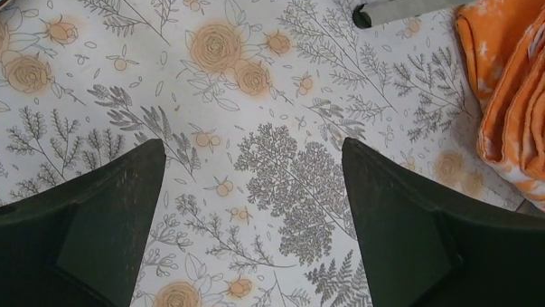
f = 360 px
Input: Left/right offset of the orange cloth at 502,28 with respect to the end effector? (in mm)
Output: 258 millimetres to the right.
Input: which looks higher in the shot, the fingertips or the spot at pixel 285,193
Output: The fingertips.
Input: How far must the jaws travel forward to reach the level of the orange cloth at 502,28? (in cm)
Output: 21.5 centimetres.
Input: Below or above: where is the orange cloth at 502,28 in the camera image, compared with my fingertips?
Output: Above.
